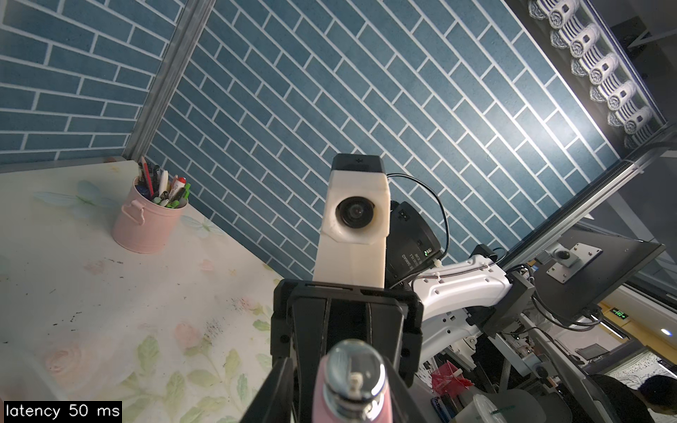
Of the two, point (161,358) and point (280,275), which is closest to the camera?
point (161,358)
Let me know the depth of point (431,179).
approximately 64.1 centimeters
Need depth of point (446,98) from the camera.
approximately 57.9 centimeters
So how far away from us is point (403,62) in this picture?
approximately 56.4 centimeters
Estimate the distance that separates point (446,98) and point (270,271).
approximately 63.9 centimeters
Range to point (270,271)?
approximately 70.1 centimeters
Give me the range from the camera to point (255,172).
approximately 67.7 centimeters
